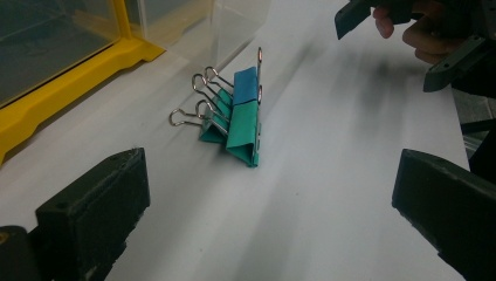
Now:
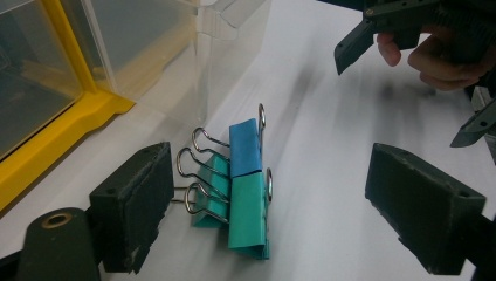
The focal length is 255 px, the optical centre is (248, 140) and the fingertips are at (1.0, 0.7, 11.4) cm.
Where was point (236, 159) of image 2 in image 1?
[238, 94]
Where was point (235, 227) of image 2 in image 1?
[232, 135]
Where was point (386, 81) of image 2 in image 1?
[382, 62]
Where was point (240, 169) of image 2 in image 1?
[240, 99]
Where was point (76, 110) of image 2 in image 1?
[114, 49]
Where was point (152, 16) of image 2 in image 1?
out of view
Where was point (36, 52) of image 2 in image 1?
[87, 3]
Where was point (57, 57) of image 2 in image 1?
[106, 9]
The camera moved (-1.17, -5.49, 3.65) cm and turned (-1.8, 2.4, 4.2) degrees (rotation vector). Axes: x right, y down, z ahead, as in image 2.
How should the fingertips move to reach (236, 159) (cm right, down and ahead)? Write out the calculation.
In image 1: (238, 94)
Lens distortion: small
With the camera's turn undone = (238, 94) rotated by (1.8, -2.4, -4.2) degrees = (224, 87)
Shift in y = 87 - 159 = -72 px
Pixels from centre = 87 - 140 = -53 px
Depth = (focal length * move down - pixels from centre * move ahead) / shift = (255 * (-5.49) - (-53) * 3.65) / (-72) = (-1399.95 - (-193.45)) / (-72) = -1206.5 / (-72) = 16.8 cm
Right of the camera = (x - centre x) * depth / focal length = (236 - 248) * 16.8 / 255 = -0.8 cm
Down from the camera = (y - centre y) * depth / focal length = (159 - 140) * 16.8 / 255 = 1.3 cm
Offset = (right, down, depth) - fingertips = (-0.8, 1.3, 16.8) - (1.0, 0.7, 11.4) = (-1.8, 0.6, 5.4) cm
Would the fingertips close on that exact spot? no
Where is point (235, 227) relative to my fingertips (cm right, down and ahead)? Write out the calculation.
In image 1: (232, 135)
Lens distortion: small
With the camera's turn undone = (232, 135) rotated by (1.8, -2.4, -4.2) degrees = (221, 129)
Shift in y = 129 - 227 = -98 px
Pixels from centre = 129 - 140 = -11 px
Depth = (focal length * move down - pixels from centre * move ahead) / shift = (255 * (-5.49) - (-11) * 3.65) / (-98) = (-1399.95 - (-40.15)) / (-98) = -1359.8 / (-98) = 13.9 cm
Right of the camera = (x - centre x) * depth / focal length = (235 - 248) * 13.9 / 255 = -0.7 cm
Down from the camera = (y - centre y) * depth / focal length = (227 - 140) * 13.9 / 255 = 4.7 cm
Offset = (right, down, depth) - fingertips = (-0.7, 4.7, 13.9) - (1.0, 0.7, 11.4) = (-1.7, 4.0, 2.5) cm
Would the fingertips close on that exact spot? no
